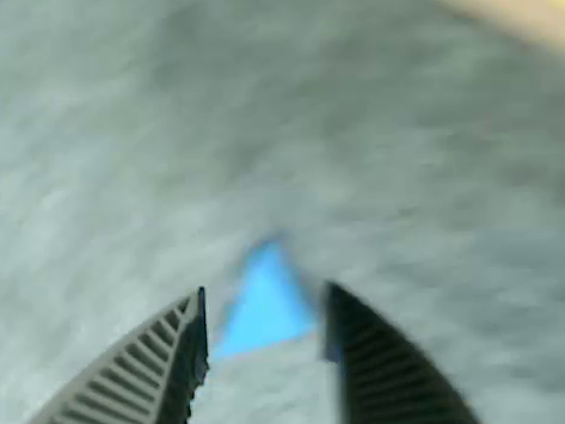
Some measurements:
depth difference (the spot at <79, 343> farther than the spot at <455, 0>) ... 0.040 m.
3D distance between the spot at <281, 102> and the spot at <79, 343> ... 0.104 m.
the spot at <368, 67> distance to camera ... 0.148 m.
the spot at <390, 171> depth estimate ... 0.153 m.
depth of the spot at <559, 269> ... 0.155 m.
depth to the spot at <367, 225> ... 0.157 m.
